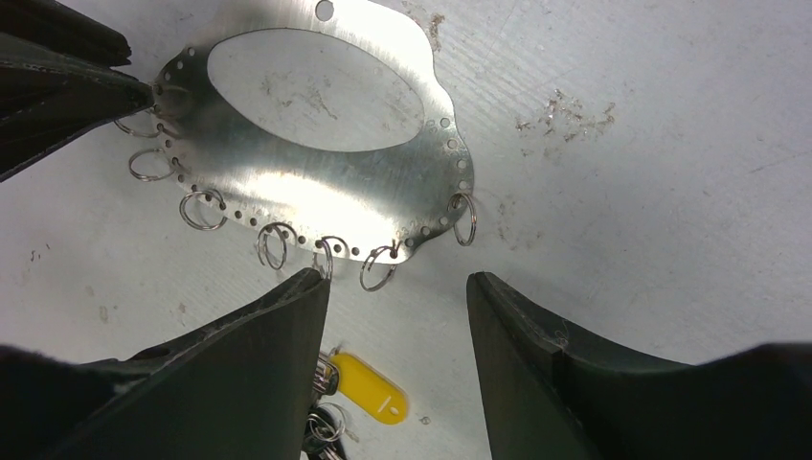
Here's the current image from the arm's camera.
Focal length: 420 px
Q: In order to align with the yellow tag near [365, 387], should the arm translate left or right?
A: left
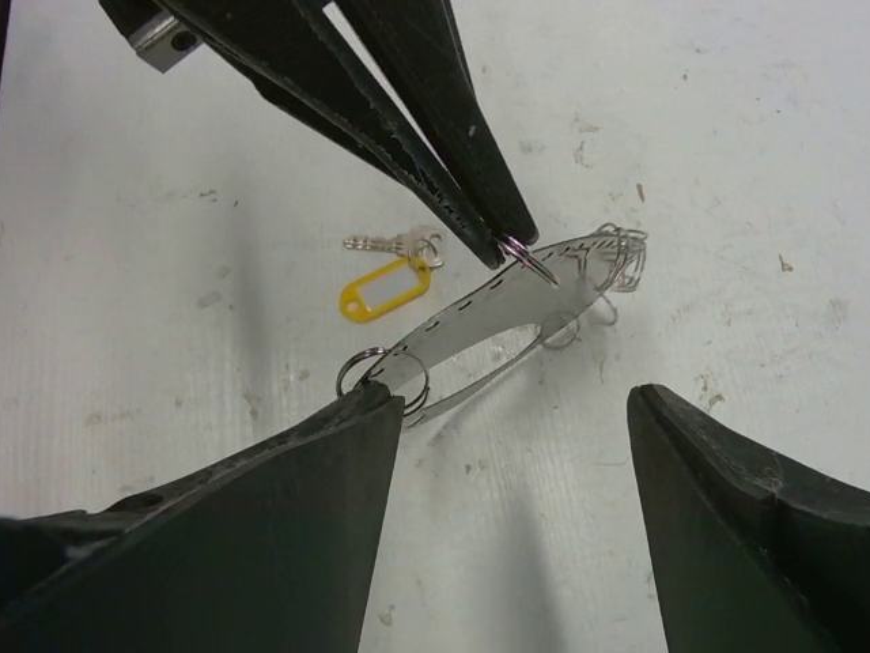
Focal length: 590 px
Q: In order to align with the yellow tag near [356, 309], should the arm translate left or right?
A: left
